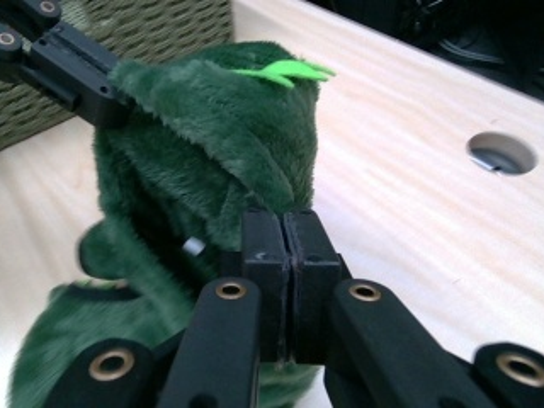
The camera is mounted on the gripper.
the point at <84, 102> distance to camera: 0.140 meters
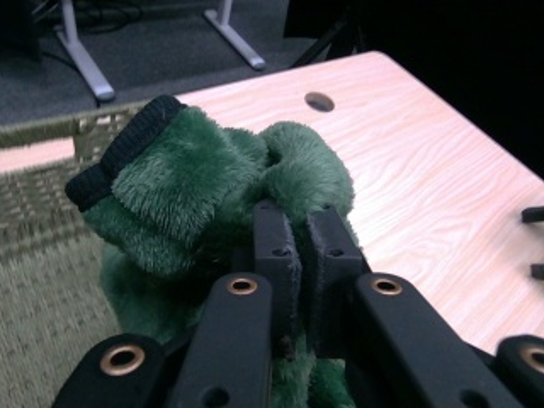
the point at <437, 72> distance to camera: 1.347 meters
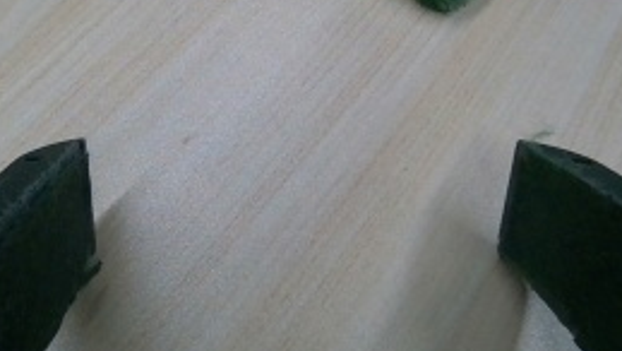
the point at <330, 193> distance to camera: 0.109 meters
